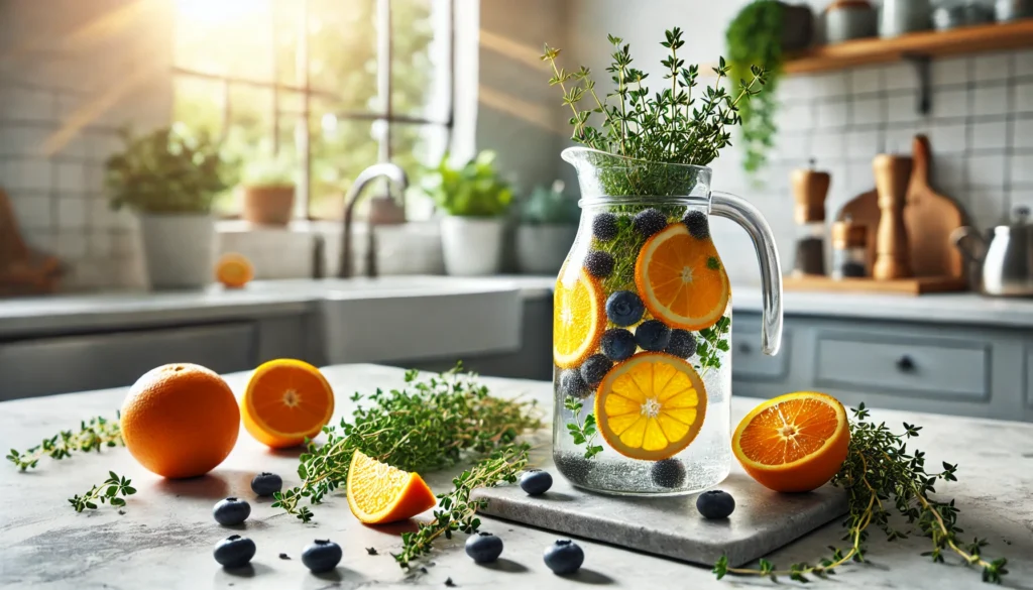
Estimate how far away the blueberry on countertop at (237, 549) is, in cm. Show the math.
Edge pixels: (213, 551), (255, 551)
True size ~ 2.7 cm
Size in the image = 255 - 213 = 42 px
Focal length ~ 960 px
Depth = focal length * true size / size in the image = 960 * 2.7 / 42 = 61.7 cm
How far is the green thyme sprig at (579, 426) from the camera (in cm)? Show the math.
Edge pixels: (572, 396), (588, 459)
True size ~ 4.9 cm
Size in the image = sqrt((588 - 572)**2 + (459 - 396)**2) = 65 px
Depth = focal length * true size / size in the image = 960 * 4.9 / 65 = 72.4 cm
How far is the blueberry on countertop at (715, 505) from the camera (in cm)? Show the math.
Edge pixels: (695, 505), (735, 505)
True size ~ 2.8 cm
Size in the image = 735 - 695 = 40 px
Depth = focal length * true size / size in the image = 960 * 2.8 / 40 = 67.2 cm
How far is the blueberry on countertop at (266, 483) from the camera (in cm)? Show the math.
Edge pixels: (250, 485), (282, 485)
True size ~ 2.6 cm
Size in the image = 282 - 250 = 32 px
Depth = focal length * true size / size in the image = 960 * 2.6 / 32 = 78.0 cm
